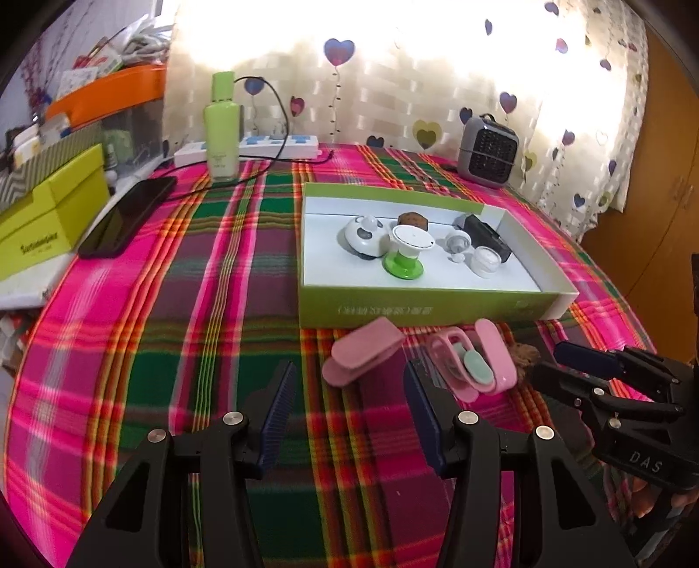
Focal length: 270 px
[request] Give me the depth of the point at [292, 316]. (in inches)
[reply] Close to 6.6 in.
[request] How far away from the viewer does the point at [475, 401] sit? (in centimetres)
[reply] It's roughly 14.1 cm from the lens.
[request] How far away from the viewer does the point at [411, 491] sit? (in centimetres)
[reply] 10.3 cm, roughly.
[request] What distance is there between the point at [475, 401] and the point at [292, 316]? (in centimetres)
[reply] Estimated: 12.6 cm.
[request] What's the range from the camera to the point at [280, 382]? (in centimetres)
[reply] Its depth is about 9.7 cm.
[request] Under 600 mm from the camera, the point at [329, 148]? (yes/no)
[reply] yes
